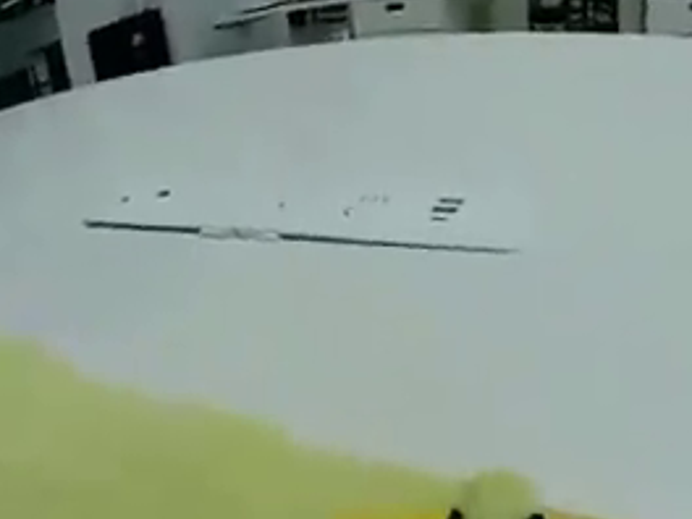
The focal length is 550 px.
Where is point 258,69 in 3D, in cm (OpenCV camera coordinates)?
(-13.8, -27.3, 77.3)

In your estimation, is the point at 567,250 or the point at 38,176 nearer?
the point at 567,250

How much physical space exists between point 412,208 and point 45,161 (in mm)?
489

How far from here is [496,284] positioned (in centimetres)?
20.9

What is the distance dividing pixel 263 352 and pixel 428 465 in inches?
3.20

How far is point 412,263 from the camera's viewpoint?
0.771ft

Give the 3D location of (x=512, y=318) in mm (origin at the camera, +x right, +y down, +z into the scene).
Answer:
(58, 21, 188)

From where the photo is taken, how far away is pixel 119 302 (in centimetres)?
25.4

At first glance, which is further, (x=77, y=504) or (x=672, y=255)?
(x=672, y=255)

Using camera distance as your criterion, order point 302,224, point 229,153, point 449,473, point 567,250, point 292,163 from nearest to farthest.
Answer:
point 449,473
point 567,250
point 302,224
point 292,163
point 229,153

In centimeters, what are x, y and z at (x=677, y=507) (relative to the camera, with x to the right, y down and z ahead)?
(7.8, 6.3, 10.9)

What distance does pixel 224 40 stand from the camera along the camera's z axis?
2.651 meters

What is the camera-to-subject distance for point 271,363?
0.194 meters

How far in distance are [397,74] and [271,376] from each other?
0.463m

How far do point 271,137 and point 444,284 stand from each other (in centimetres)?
26.8

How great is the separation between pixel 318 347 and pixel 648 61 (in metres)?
0.516

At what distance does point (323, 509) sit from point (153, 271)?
182 millimetres

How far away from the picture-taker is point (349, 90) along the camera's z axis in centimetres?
54.0

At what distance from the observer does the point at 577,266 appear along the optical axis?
20.8 cm

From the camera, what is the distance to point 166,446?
0.163m

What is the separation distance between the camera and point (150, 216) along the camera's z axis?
33.8 centimetres

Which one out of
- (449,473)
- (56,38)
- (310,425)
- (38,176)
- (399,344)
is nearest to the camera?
(449,473)

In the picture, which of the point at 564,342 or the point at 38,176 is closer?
the point at 564,342
